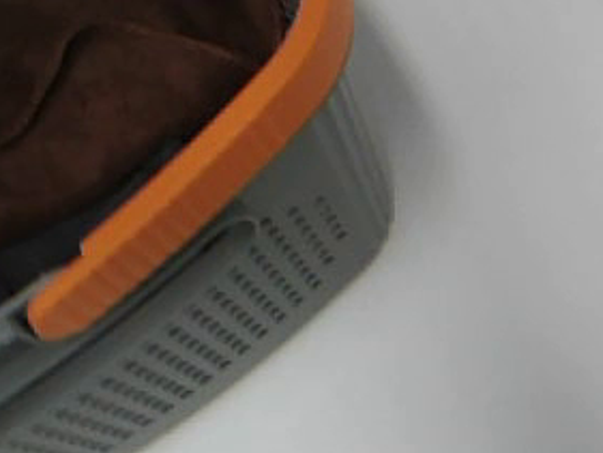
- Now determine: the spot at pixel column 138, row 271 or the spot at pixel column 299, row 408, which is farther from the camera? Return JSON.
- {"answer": "spot at pixel column 299, row 408"}
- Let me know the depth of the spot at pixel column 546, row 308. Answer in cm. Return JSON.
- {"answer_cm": 45.7}
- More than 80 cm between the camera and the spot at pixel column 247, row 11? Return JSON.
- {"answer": false}
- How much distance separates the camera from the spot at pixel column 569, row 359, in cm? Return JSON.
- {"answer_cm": 44.7}
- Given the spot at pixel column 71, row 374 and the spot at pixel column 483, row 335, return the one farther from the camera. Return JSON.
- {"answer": "spot at pixel column 483, row 335"}
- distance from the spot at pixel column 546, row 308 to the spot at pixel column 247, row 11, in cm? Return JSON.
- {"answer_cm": 18.7}
